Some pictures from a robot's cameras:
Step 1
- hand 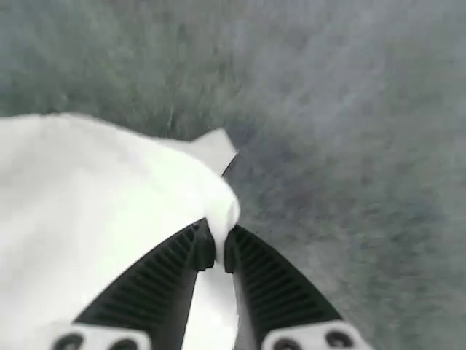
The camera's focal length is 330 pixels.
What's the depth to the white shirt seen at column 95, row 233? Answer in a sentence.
In this image, the depth of the white shirt seen at column 95, row 233 is roughly 17.3 cm.
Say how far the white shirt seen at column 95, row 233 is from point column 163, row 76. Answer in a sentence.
Measured point to point, the white shirt seen at column 95, row 233 and point column 163, row 76 are 10.0 cm apart.
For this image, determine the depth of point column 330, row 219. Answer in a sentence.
Point column 330, row 219 sits 22.2 cm from the camera.
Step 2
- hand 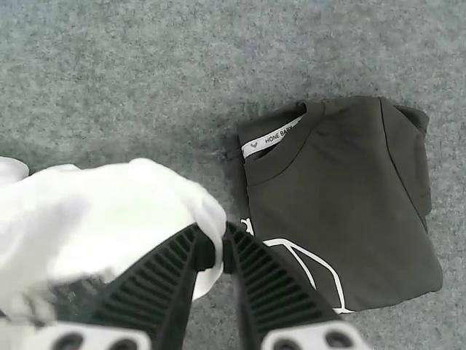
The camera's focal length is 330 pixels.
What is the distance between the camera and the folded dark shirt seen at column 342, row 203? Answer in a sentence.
From where the picture was taken, the folded dark shirt seen at column 342, row 203 is about 26.4 cm away.
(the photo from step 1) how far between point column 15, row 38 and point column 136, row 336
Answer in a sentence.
Point column 15, row 38 and point column 136, row 336 sit about 19.7 cm from each other.
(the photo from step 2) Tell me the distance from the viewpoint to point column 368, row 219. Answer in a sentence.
The distance from the camera to point column 368, row 219 is 26.3 cm.
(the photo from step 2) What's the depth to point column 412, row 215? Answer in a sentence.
The range from the camera to point column 412, row 215 is 26.4 cm.
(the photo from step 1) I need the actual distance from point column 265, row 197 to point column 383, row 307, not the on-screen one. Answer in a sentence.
In the real scene, point column 265, row 197 and point column 383, row 307 are separated by 11.6 cm, point to point.
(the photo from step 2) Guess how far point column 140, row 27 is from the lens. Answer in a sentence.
The depth of point column 140, row 27 is 27.8 cm.
